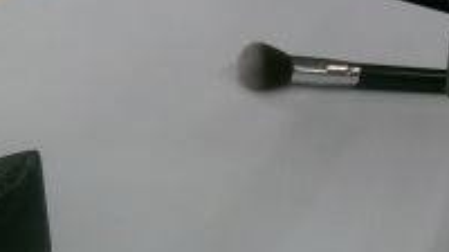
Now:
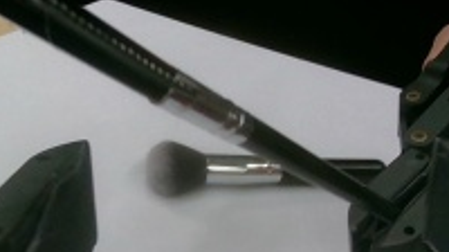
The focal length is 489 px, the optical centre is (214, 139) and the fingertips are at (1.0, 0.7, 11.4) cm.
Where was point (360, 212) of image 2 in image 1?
out of view
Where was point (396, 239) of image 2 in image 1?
out of view
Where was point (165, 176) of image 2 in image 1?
[256, 70]
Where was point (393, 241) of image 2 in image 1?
out of view
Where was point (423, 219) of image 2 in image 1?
out of view
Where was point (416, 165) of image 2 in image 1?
out of view
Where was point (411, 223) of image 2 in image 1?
out of view
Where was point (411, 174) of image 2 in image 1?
out of view
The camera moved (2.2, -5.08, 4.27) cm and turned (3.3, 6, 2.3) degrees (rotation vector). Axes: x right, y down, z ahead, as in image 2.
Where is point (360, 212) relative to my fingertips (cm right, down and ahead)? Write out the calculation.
Same point in image 1: out of view, so can't triangulate
Estimated depth ≈ 14.8 cm
Right of the camera = (x - centre x) · depth / focal length = (360 - 214) · 14.8 / 489 = 4.4 cm
Down from the camera = (y - centre y) · depth / focal length = (212 - 139) · 14.8 / 489 = 2.2 cm
Offset = (right, down, depth) - fingertips = (4.4, 2.2, 14.8) - (1.0, 0.7, 11.4) = (3.4, 1.5, 3.4) cm
Would closing now pinch that exact spot? no
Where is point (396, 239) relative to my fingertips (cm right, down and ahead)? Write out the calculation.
Same point in image 1: out of view, so can't triangulate
Estimated depth ≈ 13.9 cm
Right of the camera = (x - centre x) · depth / focal length = (396 - 214) · 13.9 / 489 = 5.2 cm
Down from the camera = (y - centre y) · depth / focal length = (239 - 139) · 13.9 / 489 = 2.8 cm
Offset = (right, down, depth) - fingertips = (5.2, 2.8, 13.9) - (1.0, 0.7, 11.4) = (4.2, 2.1, 2.5) cm
Would closing now pinch that exact spot? no
